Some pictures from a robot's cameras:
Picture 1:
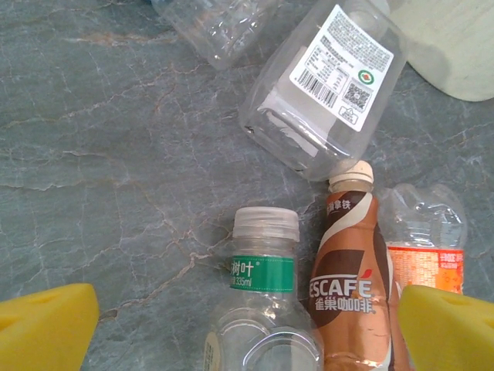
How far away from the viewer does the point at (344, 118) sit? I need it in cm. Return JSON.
{"estimate_cm": 20.1}
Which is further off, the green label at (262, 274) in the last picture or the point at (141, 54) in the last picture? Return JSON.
{"estimate": "point at (141, 54) in the last picture"}
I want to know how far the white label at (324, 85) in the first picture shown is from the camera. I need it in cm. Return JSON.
{"estimate_cm": 20.4}
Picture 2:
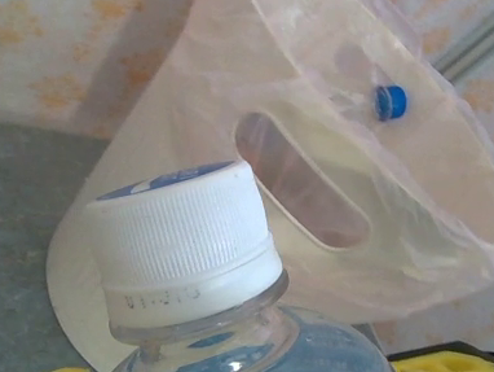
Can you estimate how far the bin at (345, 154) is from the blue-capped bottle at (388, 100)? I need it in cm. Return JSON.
{"estimate_cm": 24.3}
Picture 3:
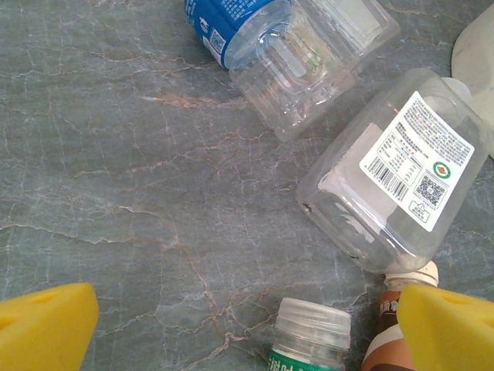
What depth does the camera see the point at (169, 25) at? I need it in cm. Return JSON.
{"estimate_cm": 23.3}
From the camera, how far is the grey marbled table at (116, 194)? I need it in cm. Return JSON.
{"estimate_cm": 18.8}
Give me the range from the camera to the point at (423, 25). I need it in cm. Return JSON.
{"estimate_cm": 32.3}
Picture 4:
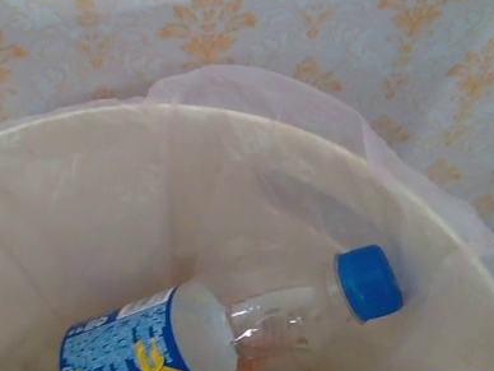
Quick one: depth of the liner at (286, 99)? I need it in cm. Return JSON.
{"estimate_cm": 22.7}
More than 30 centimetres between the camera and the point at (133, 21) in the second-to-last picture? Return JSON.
{"estimate": false}
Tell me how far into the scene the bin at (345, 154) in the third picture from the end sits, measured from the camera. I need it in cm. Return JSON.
{"estimate_cm": 23.4}
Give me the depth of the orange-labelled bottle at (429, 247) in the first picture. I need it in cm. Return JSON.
{"estimate_cm": 20.4}
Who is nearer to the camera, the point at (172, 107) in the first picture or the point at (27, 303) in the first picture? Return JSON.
{"estimate": "point at (27, 303) in the first picture"}
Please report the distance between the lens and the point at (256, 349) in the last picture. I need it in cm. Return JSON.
{"estimate_cm": 23.3}
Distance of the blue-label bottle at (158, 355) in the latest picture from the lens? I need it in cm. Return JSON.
{"estimate_cm": 22.8}
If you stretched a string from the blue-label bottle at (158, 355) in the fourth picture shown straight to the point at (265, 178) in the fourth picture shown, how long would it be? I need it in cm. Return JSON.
{"estimate_cm": 9.9}
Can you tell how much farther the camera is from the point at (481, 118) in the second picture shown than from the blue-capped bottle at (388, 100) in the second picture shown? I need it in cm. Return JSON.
{"estimate_cm": 27.1}
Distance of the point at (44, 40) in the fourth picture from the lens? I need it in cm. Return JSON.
{"estimate_cm": 29.0}
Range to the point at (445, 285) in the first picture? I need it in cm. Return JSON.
{"estimate_cm": 20.0}
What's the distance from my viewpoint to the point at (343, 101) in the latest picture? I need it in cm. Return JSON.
{"estimate_cm": 39.0}
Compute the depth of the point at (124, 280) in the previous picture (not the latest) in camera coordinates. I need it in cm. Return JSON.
{"estimate_cm": 17.7}
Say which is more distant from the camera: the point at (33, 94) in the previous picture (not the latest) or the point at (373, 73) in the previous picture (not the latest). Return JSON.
{"estimate": "point at (373, 73) in the previous picture (not the latest)"}
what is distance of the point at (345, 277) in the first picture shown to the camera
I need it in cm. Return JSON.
{"estimate_cm": 18.2}
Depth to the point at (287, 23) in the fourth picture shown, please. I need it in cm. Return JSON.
{"estimate_cm": 33.0}
